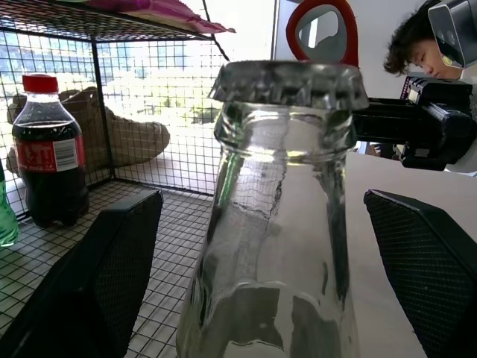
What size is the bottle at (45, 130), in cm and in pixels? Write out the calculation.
Real size ≈ 15.2 cm
Endpoints: (36, 74), (62, 223)
Apparent size = √((62 − 36)² + (223 − 74)²) = 151 px
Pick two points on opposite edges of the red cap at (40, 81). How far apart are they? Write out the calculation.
Real size ≈ 1.7 cm
Endpoints: (40, 74), (40, 92)
Apparent size = 92 − 74 = 18 px
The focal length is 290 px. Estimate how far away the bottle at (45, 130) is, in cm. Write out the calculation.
Distance = focal length × real size ÷ apparent size = 290 × 15.2 ÷ 151 = 29.2 cm
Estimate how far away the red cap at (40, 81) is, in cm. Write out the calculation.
Distance = focal length × real size ÷ apparent size = 290 × 1.7 ÷ 18 = 27.4 cm
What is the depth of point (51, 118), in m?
0.28
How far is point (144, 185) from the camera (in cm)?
44.0
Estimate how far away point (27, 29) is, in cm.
30.6
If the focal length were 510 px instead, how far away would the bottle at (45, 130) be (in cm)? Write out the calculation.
Distance = focal length × real size ÷ apparent size = 510 × 15.2 ÷ 151 = 51.3 cm
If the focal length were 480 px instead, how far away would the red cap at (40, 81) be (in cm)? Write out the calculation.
Distance = focal length × real size ÷ apparent size = 480 × 1.7 ÷ 18 = 45.3 cm
